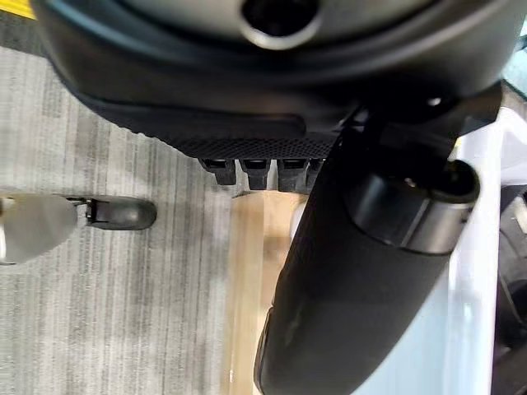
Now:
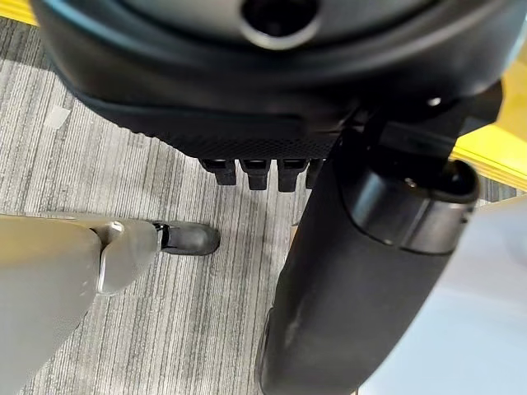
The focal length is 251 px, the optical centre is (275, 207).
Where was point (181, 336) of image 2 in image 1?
[123, 308]
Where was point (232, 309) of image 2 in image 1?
[175, 279]
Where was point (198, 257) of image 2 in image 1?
[135, 231]
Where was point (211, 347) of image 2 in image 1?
[155, 316]
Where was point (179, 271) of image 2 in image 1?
[115, 246]
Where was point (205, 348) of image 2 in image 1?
[149, 317]
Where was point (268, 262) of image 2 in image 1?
[210, 234]
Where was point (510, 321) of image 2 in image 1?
hidden
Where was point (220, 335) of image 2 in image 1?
[164, 304]
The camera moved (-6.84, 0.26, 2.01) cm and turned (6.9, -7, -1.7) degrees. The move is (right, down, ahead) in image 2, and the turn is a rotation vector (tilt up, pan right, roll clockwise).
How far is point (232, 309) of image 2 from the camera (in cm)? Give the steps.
In image 1: (175, 279)
Lens distortion: small
Without the rotation = (175, 279) rotated by (-6.9, 7, 1.7) degrees = (203, 307)
Disparity in x = 203 − 232 = -29 px
Pixels from centre = 203 − 275 = -72 px
Depth = (focal length × move right − pixels from centre × move ahead) ÷ disparity = (251 × (-6.84) − (-72) × 2.01) ÷ (-29) = (-1716.84 − (-144.72)) ÷ (-29) = -1572.12 ÷ (-29) = 54.2 cm
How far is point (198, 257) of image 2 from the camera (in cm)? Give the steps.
In image 1: (135, 231)
Lens distortion: small
Without the rotation = (135, 231) rotated by (-6.9, 7, 1.7) degrees = (170, 256)
Disparity in x = 170 − 198 = -28 px
Pixels from centre = 170 − 275 = -105 px
Depth = (focal length × move right − pixels from centre × move ahead) ÷ disparity = (251 × (-6.84) − (-105) × 2.01) ÷ (-28) = (-1716.84 − (-211.05)) ÷ (-28) = -1505.79 ÷ (-28) = 53.8 cm
